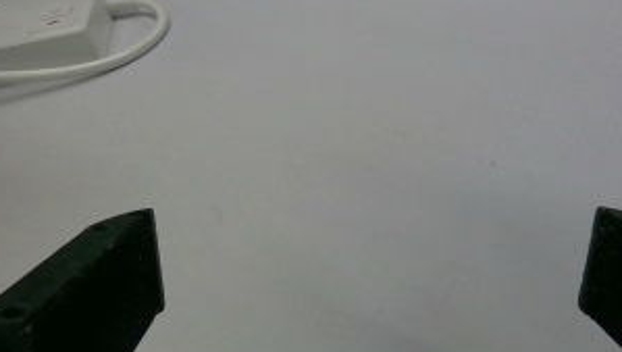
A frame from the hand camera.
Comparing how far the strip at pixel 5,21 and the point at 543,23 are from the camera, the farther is the strip at pixel 5,21.
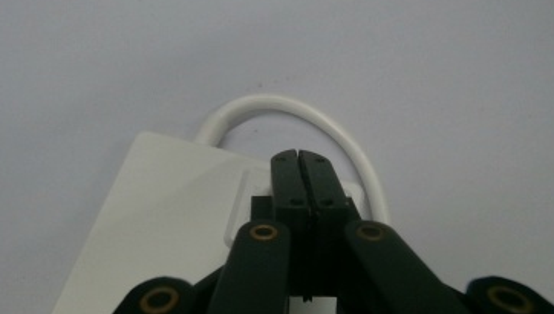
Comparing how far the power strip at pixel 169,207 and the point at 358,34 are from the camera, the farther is the point at 358,34.
